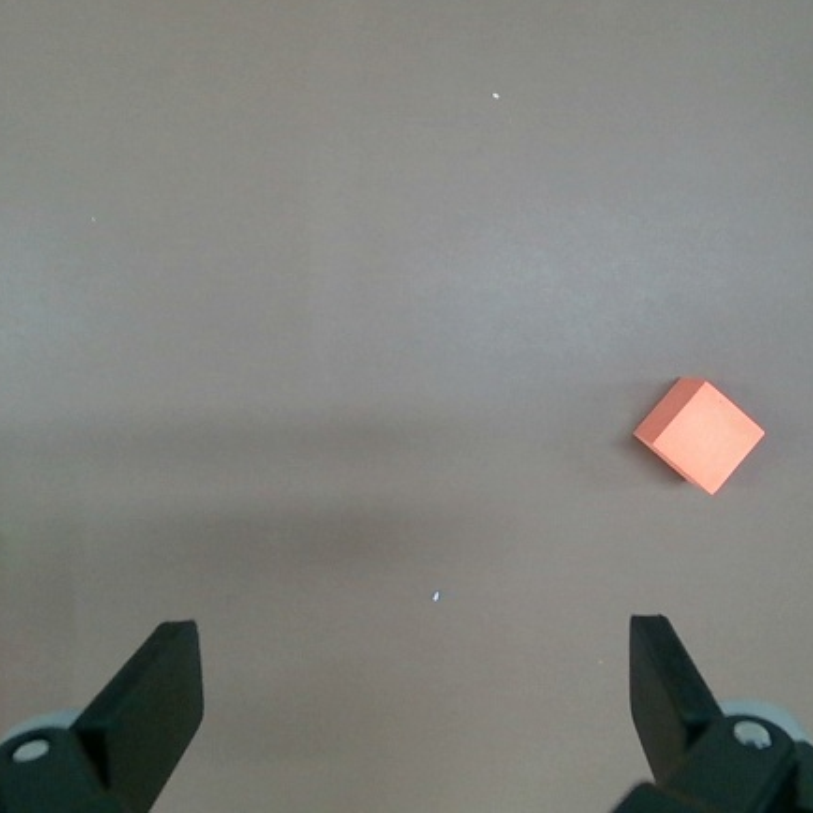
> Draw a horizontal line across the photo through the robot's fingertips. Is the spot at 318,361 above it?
Yes.
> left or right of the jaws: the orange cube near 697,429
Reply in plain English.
The orange cube near 697,429 lies to the gripper's right.
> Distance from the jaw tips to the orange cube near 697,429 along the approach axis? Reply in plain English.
The remaining forward travel before the fingers are even with the orange cube near 697,429 is 14.2 in.
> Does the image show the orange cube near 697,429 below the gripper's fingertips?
No.
